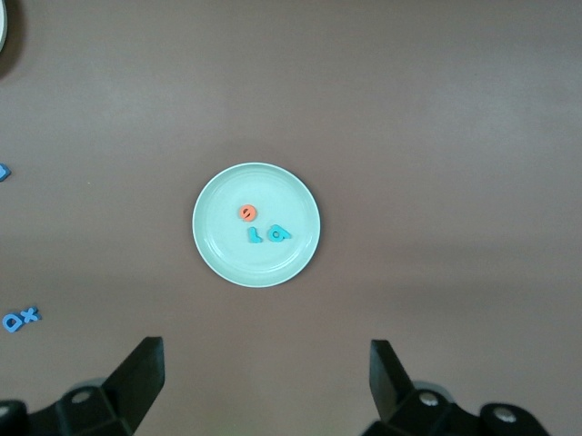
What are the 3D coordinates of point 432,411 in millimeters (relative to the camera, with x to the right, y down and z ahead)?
(39, 55, 99)

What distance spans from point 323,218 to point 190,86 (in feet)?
0.95

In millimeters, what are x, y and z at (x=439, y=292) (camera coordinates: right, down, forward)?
(243, 122, 582)

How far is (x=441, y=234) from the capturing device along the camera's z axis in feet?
1.86

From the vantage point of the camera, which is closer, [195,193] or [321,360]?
[195,193]

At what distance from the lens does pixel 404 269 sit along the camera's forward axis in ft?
1.89

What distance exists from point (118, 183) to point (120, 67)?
0.18 meters

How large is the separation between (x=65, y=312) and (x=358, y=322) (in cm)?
50.5

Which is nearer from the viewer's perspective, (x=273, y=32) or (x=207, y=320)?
(x=273, y=32)

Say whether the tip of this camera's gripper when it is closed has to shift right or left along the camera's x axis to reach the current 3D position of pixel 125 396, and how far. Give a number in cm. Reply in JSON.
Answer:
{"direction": "left", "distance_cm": 4.5}

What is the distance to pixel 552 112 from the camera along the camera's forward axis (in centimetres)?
53.2

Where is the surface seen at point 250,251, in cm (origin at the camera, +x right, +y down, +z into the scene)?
(-6.9, 5.2, 57.1)

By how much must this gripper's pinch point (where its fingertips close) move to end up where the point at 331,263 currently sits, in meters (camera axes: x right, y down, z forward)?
(0.073, 0.013, 0.414)

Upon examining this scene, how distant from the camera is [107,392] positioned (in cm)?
11.3

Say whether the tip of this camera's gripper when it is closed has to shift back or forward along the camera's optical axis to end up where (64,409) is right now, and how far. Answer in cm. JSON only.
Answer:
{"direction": "back", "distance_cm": 6.3}

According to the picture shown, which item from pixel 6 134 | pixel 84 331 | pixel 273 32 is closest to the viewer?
pixel 273 32

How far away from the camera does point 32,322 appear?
60.9 cm

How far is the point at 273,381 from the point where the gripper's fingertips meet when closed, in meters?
0.51

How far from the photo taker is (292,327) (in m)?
0.60

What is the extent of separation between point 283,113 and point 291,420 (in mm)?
531

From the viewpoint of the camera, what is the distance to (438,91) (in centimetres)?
53.0

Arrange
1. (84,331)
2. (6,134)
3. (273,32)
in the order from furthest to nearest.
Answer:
1. (84,331)
2. (6,134)
3. (273,32)

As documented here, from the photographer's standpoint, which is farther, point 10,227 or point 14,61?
point 10,227

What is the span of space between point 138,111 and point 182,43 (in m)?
0.12

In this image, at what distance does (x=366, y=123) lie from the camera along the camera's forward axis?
541mm

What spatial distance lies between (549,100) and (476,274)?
0.29 m

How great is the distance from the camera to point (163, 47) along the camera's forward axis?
20.79 inches
